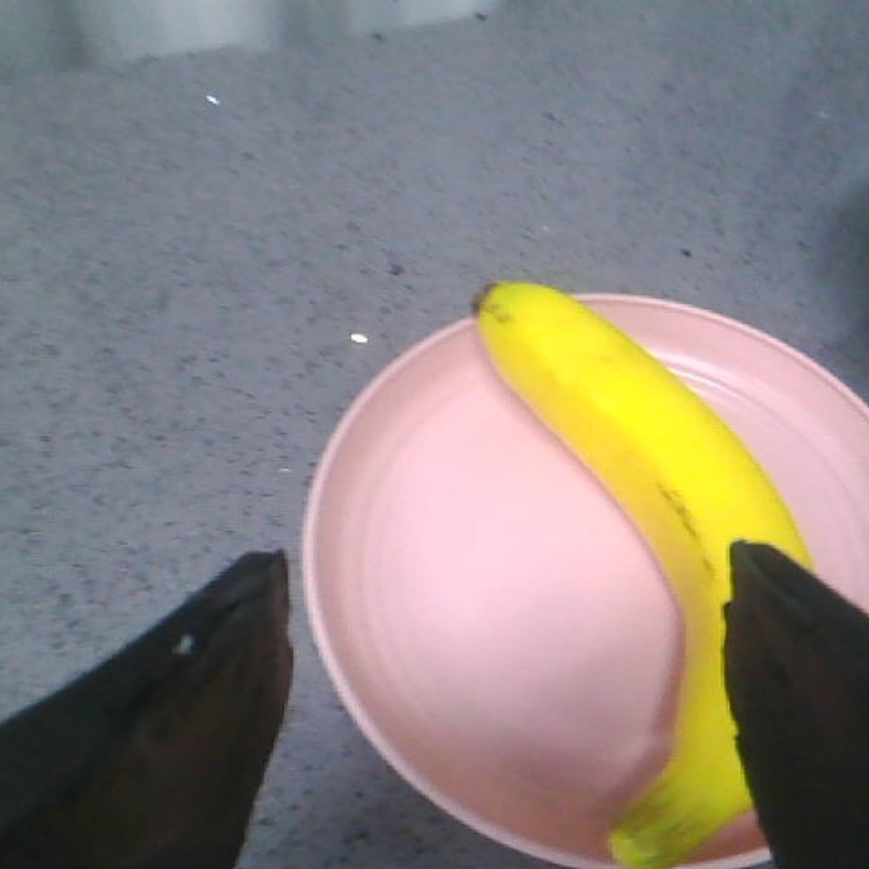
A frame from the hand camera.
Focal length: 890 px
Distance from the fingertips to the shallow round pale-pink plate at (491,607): 6.9 inches.
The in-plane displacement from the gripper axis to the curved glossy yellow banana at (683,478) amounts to 2.1 inches to the right and 1.7 inches down.
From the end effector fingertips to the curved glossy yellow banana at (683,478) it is 6.1 inches.
